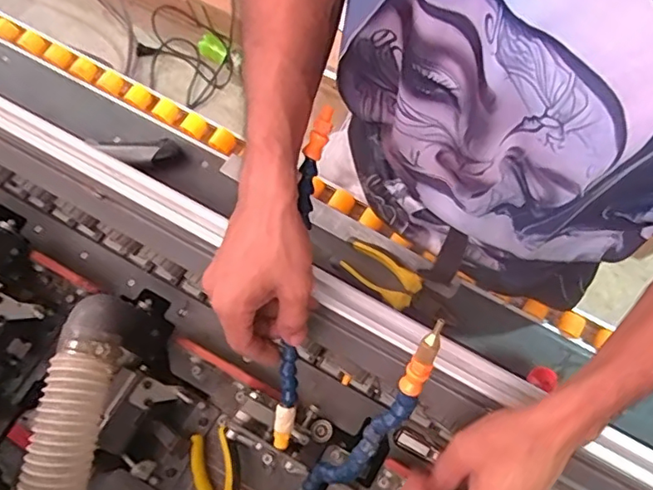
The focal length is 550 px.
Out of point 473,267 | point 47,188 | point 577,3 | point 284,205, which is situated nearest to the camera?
point 577,3

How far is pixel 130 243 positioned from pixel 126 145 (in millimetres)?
159

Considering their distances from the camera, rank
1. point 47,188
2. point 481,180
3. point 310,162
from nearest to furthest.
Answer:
point 481,180
point 310,162
point 47,188

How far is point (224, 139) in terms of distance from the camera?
747mm

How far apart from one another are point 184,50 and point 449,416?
1.502 m

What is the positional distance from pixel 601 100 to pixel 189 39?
1671 millimetres

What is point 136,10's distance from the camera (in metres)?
1.685

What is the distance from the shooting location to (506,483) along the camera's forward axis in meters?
0.372

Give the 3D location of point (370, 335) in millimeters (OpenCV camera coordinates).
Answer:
(43, 86, 512)

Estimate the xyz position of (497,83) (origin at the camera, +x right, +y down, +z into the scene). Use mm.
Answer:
(86, -80, 272)

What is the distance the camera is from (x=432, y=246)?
0.573m

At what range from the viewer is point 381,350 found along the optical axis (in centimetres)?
50.6

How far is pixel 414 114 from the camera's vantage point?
1.157ft

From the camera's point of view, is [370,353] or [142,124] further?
[142,124]

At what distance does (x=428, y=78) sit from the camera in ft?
1.041

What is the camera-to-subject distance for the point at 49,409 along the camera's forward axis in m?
0.510

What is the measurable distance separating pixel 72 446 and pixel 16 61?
0.563m

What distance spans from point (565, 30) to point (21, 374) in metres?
0.663

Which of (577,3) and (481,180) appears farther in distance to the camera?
(481,180)

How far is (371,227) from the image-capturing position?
2.211 feet

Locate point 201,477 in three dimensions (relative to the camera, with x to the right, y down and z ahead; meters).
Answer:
(-0.129, 0.244, 0.580)

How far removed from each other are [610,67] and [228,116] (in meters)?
1.532

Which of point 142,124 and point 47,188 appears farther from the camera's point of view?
point 142,124
